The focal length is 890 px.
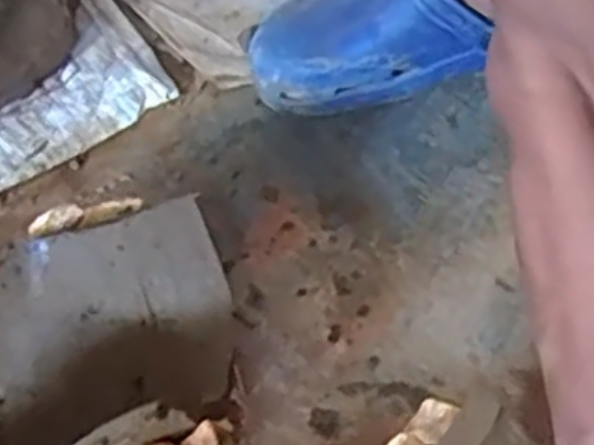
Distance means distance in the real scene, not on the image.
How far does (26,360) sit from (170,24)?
339 millimetres

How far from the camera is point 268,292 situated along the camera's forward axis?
560 millimetres

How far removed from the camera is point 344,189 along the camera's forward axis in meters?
0.605

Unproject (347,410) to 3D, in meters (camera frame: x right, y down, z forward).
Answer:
(0.029, 0.105, 0.502)

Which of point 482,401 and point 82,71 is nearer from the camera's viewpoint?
point 482,401

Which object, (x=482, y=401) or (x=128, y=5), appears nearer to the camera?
(x=482, y=401)

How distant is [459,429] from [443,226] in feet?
0.700

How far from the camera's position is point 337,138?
25.06 inches

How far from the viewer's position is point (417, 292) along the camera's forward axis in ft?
1.788

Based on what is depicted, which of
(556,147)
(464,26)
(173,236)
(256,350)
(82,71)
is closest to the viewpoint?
(556,147)

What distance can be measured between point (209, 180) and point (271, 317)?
127mm

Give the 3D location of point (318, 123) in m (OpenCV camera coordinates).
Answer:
(0.016, -0.072, 0.646)

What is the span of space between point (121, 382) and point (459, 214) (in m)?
0.234

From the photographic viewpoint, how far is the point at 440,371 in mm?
508

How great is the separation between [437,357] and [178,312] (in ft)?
0.489

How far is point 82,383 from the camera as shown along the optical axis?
49.6cm

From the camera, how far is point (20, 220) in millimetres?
647

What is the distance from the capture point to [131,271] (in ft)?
1.603

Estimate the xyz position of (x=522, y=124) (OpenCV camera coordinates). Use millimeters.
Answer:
(98, -42, 378)

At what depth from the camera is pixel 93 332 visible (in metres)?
0.499

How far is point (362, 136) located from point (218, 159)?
10.4 cm

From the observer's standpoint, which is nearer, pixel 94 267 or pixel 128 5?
pixel 94 267

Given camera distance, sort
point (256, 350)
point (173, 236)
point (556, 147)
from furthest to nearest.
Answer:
point (256, 350) > point (173, 236) > point (556, 147)
